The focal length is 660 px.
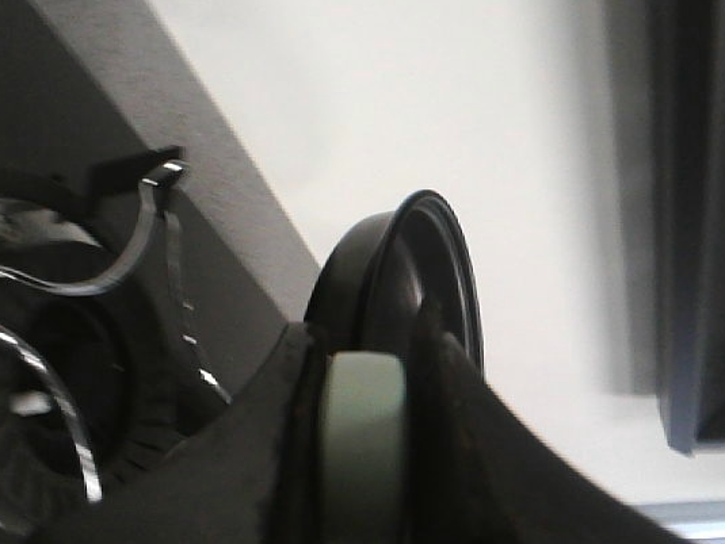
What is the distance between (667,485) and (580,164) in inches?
28.30

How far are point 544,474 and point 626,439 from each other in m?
0.924

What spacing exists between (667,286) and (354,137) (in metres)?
0.289

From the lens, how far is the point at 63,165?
1.075 ft

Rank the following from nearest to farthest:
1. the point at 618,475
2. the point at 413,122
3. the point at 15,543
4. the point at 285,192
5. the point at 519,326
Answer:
the point at 15,543 → the point at 413,122 → the point at 285,192 → the point at 519,326 → the point at 618,475

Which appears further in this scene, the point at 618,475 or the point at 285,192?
the point at 618,475

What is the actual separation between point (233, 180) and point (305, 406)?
432 mm

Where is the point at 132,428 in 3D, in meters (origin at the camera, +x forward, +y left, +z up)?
(0.287, 0.096, -0.065)

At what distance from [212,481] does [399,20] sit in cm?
39.9

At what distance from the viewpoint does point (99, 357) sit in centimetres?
27.6

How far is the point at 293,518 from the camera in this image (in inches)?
3.17

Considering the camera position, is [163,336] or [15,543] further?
[163,336]

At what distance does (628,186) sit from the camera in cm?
52.8

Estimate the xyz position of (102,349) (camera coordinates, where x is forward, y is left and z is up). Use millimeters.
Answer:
(278, 106, -31)

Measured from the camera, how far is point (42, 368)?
24.0cm

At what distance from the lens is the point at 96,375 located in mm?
274

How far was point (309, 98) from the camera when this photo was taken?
0.481m

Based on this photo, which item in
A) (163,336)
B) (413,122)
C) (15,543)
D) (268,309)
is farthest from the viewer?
(268,309)

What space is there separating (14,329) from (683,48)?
35.0cm

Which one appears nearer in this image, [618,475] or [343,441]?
[343,441]

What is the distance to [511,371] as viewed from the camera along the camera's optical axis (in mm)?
795

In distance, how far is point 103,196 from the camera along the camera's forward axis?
12.10 inches

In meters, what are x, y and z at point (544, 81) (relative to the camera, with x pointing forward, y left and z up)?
(0.450, -0.126, 0.132)
